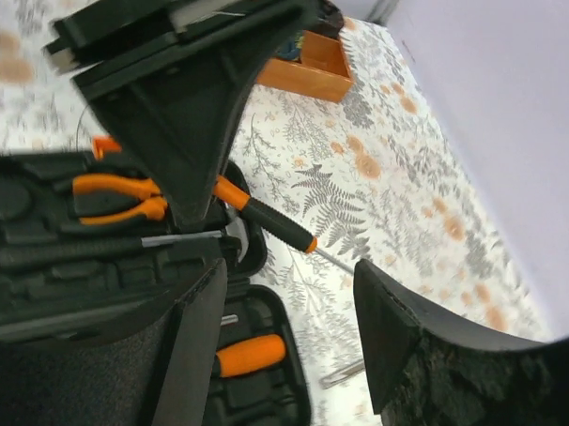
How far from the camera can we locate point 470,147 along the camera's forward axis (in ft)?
2.207

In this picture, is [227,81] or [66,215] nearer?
[227,81]

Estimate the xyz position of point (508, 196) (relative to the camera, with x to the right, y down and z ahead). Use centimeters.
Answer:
(38.3, -2.8, 61.8)

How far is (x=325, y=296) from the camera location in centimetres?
41.6

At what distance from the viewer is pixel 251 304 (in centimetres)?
36.3

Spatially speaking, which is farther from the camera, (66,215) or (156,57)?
(66,215)

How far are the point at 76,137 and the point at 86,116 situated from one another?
0.100ft

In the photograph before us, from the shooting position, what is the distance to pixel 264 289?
351 millimetres

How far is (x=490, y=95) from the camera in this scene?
0.634 meters

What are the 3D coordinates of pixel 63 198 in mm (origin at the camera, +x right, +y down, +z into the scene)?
(-197, -13, 329)

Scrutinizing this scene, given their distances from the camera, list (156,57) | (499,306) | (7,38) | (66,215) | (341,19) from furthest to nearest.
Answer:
(341,19) > (499,306) > (7,38) > (66,215) > (156,57)

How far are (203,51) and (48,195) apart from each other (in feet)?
0.848

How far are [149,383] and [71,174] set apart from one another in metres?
0.317

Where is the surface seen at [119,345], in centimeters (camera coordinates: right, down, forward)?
(-2.9, 2.3, 6.4)

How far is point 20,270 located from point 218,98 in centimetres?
24.1

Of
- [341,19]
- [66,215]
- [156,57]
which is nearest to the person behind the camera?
[156,57]

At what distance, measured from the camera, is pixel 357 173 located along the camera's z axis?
0.539 metres

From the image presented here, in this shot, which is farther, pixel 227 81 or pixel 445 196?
pixel 445 196

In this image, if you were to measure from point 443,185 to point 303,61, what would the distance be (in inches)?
12.21

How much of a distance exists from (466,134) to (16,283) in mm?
703

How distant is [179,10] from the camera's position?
13.2 centimetres

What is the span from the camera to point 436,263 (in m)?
0.520

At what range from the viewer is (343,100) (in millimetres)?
609
